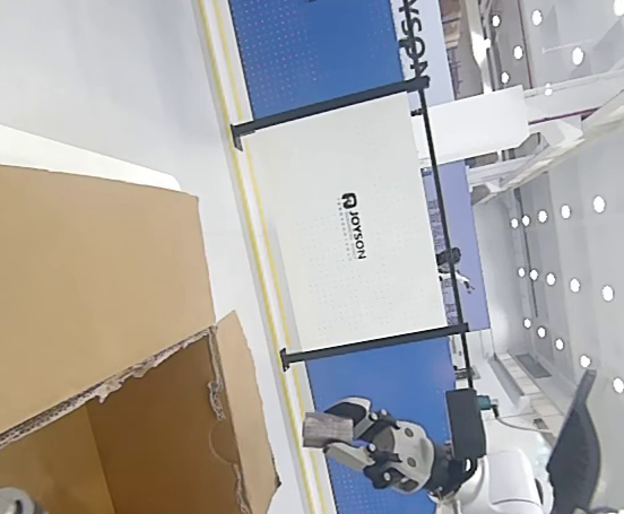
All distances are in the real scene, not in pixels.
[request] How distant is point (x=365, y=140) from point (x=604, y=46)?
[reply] 4336 mm.
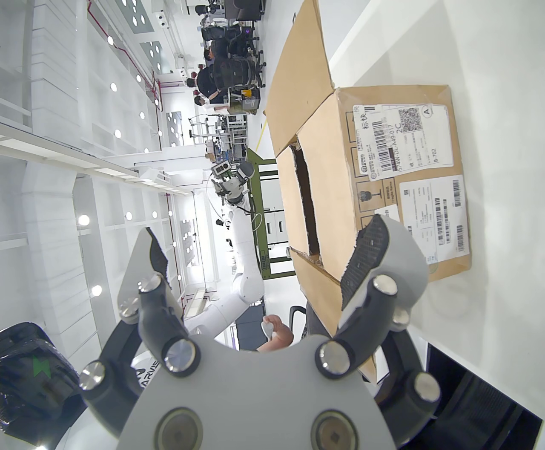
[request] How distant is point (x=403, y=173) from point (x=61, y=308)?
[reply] 5793 mm.
